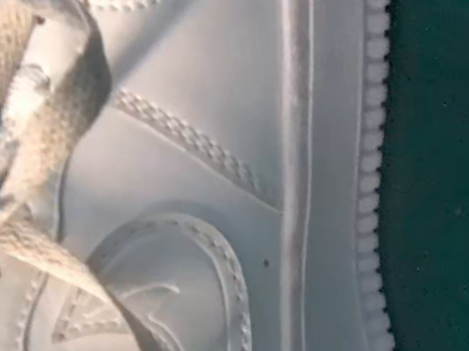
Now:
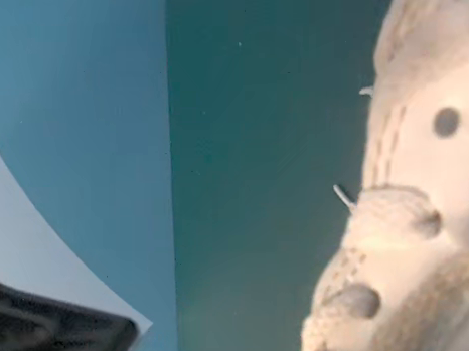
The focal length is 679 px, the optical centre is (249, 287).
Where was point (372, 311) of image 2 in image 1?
[23, 158]
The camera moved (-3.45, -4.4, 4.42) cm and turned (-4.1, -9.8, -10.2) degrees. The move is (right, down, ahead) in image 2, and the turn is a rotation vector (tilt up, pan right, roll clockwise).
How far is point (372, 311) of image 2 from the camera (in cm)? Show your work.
Same point in image 1: (23, 158)
Lens distortion: small, but non-square pixels can throw off triangulation
Depth by eye ≈ 9.9 cm
